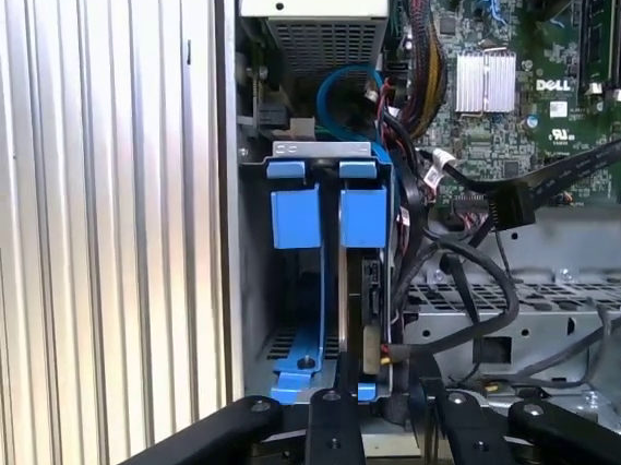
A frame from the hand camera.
1. Which way does the black connector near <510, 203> travel if it's shoved outward, away from the photo's middle, right or left?
Right
2. If this photo were mirrored side-to-side, on which side of centre would the motherboard near <544, 115> be: left or right?
Left
